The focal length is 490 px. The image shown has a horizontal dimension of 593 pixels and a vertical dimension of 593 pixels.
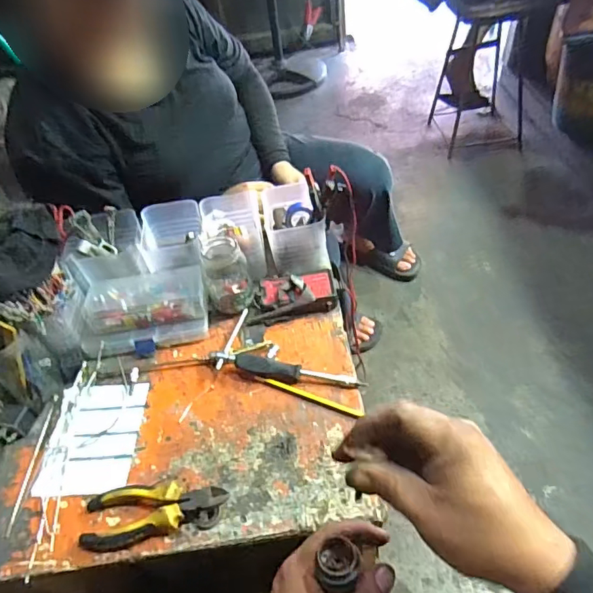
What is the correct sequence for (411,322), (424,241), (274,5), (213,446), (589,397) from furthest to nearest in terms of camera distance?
(274,5) > (424,241) > (411,322) > (589,397) > (213,446)

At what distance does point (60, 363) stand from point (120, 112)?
0.42 metres

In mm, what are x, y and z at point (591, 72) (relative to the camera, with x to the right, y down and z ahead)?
(893, -679, 1484)

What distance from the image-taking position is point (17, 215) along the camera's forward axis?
62.7 cm

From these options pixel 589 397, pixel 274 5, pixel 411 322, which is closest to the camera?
pixel 589 397

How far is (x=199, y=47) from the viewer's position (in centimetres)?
89.5

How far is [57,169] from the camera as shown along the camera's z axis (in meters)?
0.79

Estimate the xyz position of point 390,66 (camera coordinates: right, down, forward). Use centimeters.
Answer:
(43.8, -107.4, 228.6)

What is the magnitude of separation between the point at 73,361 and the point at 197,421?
0.20 meters

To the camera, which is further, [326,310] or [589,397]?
[589,397]

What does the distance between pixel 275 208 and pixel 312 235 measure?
96 millimetres

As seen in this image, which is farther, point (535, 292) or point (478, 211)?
point (478, 211)

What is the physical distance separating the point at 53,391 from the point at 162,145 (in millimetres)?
450

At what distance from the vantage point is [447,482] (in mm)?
308

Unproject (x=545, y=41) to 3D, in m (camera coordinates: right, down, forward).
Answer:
(0.896, -0.918, 1.766)

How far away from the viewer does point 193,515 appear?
0.52m

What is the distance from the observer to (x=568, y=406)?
1.08m

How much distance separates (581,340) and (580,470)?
343 mm

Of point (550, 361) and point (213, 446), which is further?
point (550, 361)

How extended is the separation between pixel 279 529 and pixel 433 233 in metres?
1.22

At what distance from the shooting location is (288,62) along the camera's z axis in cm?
226.1

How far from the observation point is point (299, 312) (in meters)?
0.67

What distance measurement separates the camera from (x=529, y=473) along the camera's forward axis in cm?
98.5
